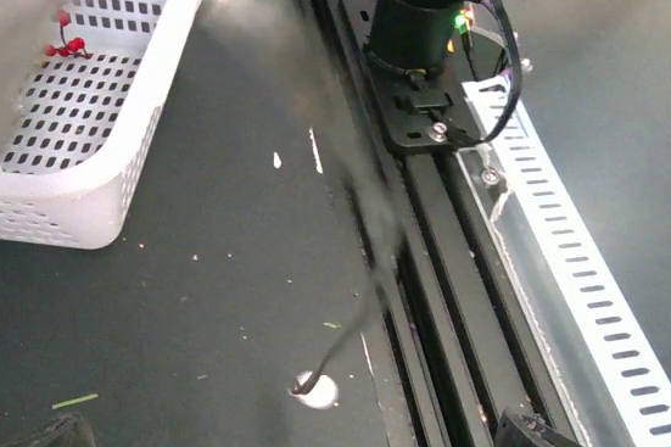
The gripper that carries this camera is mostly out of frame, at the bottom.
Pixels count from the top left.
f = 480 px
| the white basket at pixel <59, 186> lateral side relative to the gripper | left |
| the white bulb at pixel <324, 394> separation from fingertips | 6.6 inches |
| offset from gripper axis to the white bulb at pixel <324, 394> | 0.5 inches right, then 3.9 inches down |
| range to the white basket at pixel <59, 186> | 7.4 inches |
